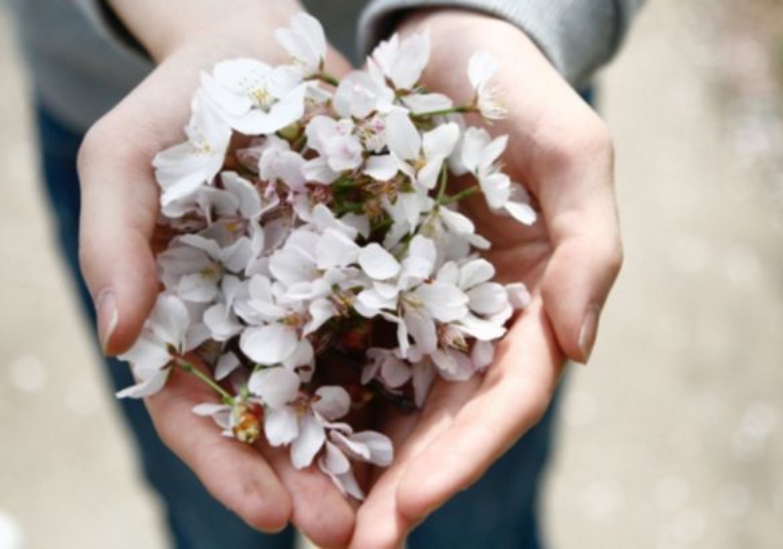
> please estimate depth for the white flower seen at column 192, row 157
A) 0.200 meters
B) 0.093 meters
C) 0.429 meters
C
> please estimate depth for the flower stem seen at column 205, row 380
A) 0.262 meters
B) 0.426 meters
B
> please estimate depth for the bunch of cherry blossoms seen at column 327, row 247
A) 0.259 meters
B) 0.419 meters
B
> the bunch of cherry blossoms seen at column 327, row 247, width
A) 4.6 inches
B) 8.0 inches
A
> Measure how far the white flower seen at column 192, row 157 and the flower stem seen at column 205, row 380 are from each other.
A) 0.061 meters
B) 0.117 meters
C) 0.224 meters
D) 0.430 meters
A
